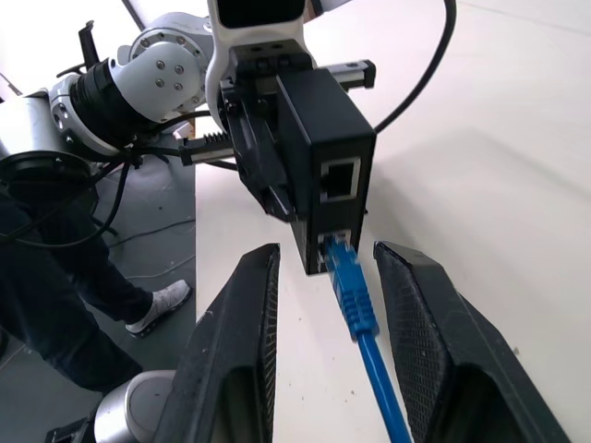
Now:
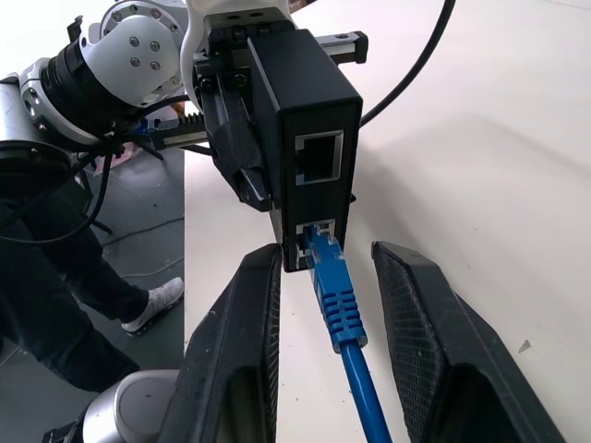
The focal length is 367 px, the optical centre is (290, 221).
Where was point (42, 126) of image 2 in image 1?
[69, 139]
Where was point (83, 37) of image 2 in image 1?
[112, 58]
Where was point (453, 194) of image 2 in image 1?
[453, 206]
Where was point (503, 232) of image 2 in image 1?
[499, 243]
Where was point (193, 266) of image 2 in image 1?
[203, 270]
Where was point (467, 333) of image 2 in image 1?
on the gripper
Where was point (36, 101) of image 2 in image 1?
[65, 115]
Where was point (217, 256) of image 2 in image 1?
[227, 261]
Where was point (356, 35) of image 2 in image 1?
[365, 64]
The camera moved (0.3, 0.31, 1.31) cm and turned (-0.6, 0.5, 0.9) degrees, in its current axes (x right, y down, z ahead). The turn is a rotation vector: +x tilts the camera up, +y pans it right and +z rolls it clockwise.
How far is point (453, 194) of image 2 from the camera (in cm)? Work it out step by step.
Same point in image 1: (453, 206)
Lens distortion: small
Corrected for the turn = (453, 206) rotated by (0.6, -0.5, -0.9) degrees = (449, 200)
Disparity in y = 200 - 194 = 6 px, too small to triangulate
Depth by eye ≈ 22.6 cm
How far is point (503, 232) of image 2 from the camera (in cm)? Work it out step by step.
Same point in image 1: (499, 243)
Lens distortion: small
Corrected for the turn = (499, 243) rotated by (0.6, -0.5, -0.9) degrees = (495, 236)
Disparity in x = 495 - 503 = -8 px, too small to triangulate
Depth by eye ≈ 19.7 cm
